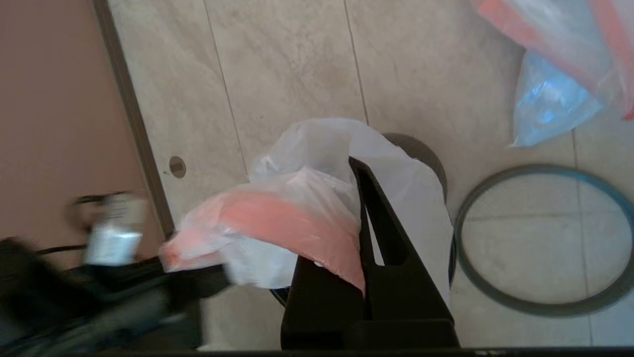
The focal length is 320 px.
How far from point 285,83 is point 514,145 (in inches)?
16.57

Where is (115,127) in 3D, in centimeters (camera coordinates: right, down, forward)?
(-52.7, -13.4, 81.7)

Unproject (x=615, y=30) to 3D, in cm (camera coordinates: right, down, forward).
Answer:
(23.1, -11.5, 24.4)

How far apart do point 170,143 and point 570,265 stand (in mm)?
887

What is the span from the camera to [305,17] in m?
0.592

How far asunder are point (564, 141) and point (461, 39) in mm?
218

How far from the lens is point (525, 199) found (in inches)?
20.02

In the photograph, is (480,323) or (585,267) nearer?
(585,267)

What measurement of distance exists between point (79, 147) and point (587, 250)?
40.50 inches

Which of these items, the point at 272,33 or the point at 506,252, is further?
the point at 272,33

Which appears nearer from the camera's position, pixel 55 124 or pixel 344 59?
pixel 344 59

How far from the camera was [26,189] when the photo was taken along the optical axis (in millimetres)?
642

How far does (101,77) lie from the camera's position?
808mm

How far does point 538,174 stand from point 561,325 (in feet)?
0.861

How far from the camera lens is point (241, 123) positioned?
2.329 feet

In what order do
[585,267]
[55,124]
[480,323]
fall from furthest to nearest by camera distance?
[55,124] > [480,323] > [585,267]

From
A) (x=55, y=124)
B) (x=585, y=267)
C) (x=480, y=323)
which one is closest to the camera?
(x=585, y=267)

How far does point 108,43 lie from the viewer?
83.0 cm

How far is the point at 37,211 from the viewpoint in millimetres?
650

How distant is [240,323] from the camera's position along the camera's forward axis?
87.5 centimetres

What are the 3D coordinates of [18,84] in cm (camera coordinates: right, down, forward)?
(-63.1, -20.1, 66.2)

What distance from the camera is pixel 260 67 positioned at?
2.154 ft

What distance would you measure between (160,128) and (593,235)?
93.4 cm
